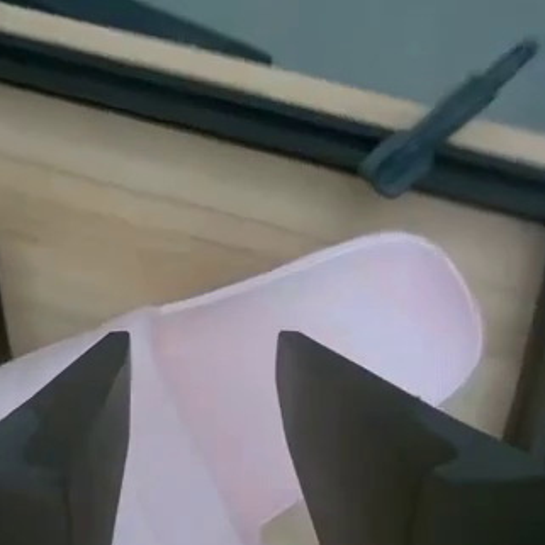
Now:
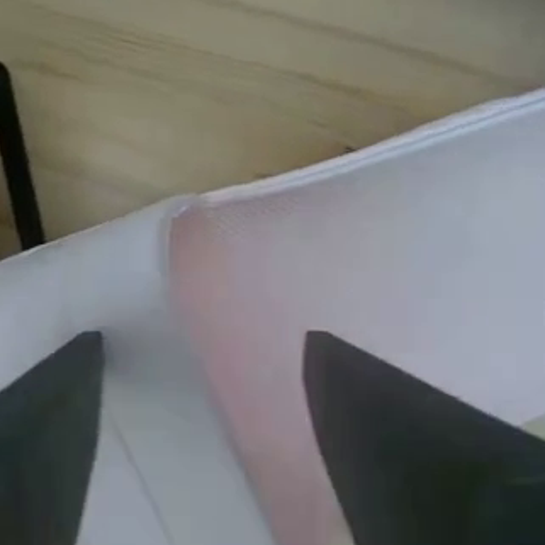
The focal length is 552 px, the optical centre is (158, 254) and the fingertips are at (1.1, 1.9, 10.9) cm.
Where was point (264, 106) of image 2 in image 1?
[170, 257]
